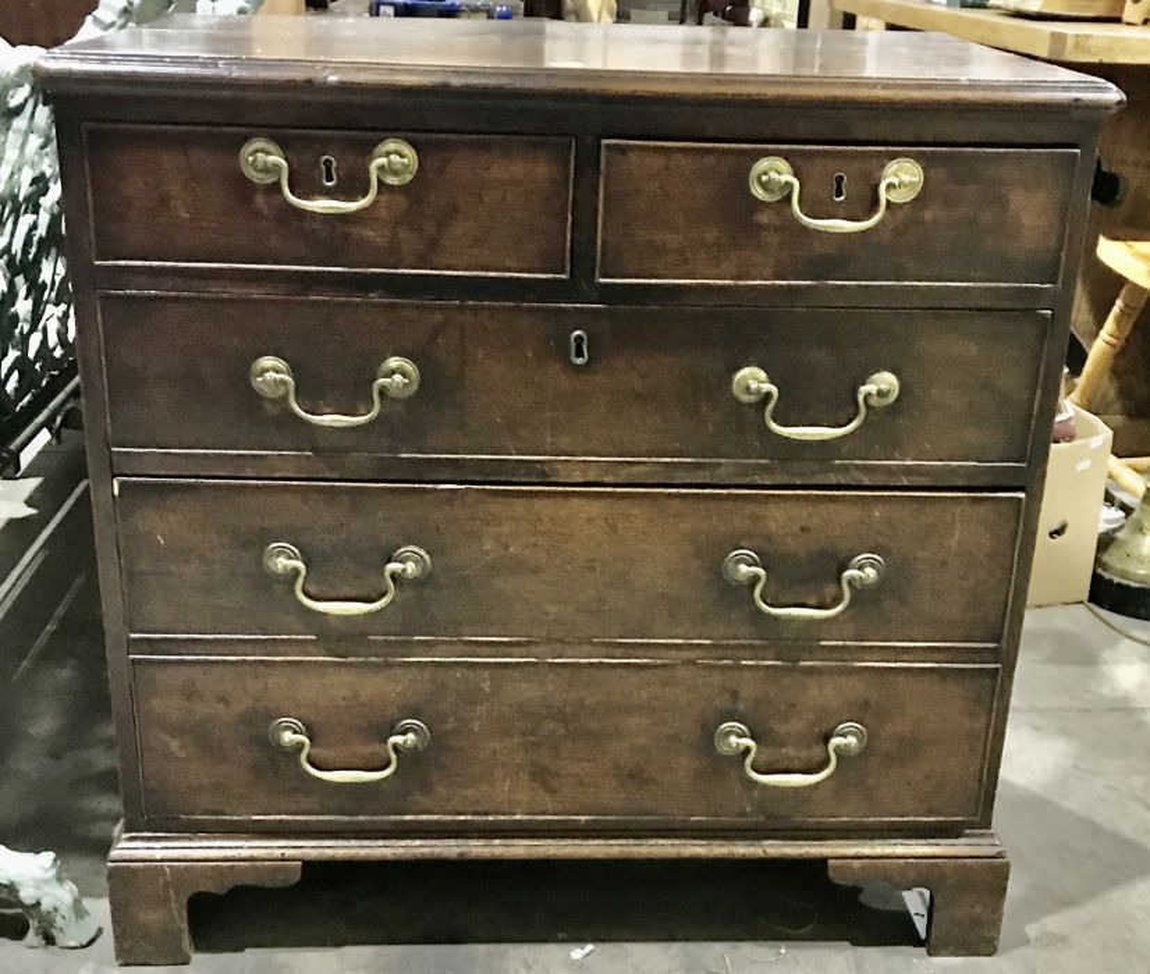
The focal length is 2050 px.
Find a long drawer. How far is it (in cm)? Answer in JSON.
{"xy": [574, 391], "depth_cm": 182.5}
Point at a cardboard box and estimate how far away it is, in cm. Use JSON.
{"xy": [1071, 515], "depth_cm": 276.6}
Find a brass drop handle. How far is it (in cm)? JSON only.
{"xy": [788, 182], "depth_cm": 176.1}
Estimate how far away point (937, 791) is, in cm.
199.4
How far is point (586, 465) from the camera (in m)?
1.85
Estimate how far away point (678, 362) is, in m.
1.82
